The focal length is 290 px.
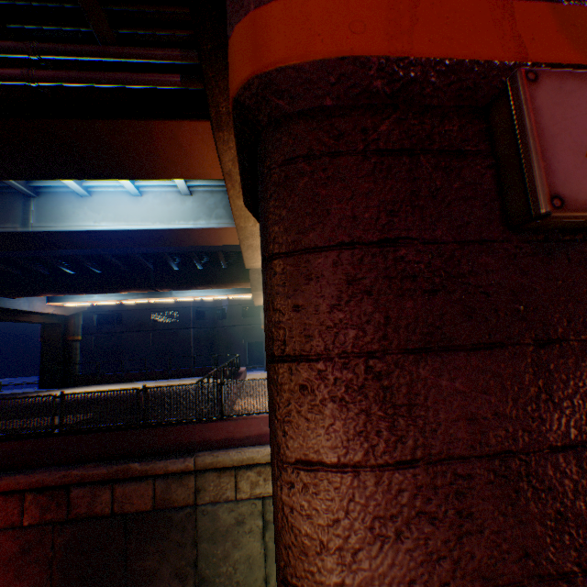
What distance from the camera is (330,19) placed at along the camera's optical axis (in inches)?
47.7

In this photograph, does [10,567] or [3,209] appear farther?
[3,209]

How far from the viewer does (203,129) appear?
19.1ft

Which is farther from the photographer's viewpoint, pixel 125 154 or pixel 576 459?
pixel 125 154

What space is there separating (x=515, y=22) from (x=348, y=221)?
120cm

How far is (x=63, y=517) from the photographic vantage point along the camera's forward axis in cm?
857

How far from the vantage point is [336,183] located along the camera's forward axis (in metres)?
1.17

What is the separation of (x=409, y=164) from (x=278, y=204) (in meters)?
0.56

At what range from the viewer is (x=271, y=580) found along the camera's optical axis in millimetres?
8906

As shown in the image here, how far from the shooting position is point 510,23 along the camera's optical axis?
129 cm

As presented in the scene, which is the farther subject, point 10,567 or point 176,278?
point 176,278

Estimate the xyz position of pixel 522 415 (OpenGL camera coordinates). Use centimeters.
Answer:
(85, -45, -109)

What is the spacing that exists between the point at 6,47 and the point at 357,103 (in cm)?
731

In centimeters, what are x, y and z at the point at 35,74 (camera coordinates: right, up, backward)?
(-442, 374, -502)

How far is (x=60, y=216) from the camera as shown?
408 inches

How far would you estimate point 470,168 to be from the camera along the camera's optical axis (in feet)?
4.03

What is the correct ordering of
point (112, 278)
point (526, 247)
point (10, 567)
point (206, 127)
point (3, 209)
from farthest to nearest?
point (112, 278)
point (3, 209)
point (10, 567)
point (206, 127)
point (526, 247)

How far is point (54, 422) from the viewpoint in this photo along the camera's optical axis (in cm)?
912

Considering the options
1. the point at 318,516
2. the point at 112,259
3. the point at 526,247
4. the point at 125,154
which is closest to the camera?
the point at 318,516

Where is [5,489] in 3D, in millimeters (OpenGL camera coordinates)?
(-8239, -5593, -8383)

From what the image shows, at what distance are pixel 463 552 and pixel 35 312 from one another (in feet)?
105

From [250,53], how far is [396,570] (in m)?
2.05

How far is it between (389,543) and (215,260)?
2130 centimetres
